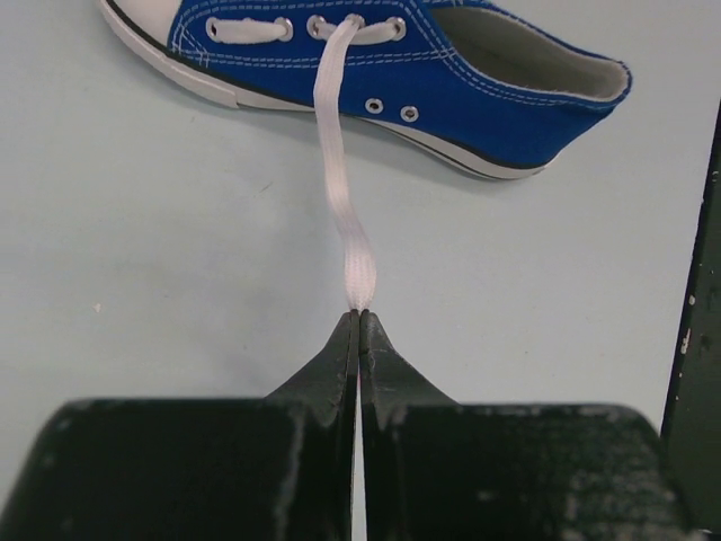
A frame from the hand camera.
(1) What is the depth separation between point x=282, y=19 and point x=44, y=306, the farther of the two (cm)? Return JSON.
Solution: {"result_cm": 4.4}
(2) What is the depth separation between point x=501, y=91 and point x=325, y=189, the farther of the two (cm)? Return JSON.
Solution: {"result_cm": 5.4}
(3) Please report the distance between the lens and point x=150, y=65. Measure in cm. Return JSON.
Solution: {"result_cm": 24.0}
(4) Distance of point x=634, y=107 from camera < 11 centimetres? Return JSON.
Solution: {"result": false}
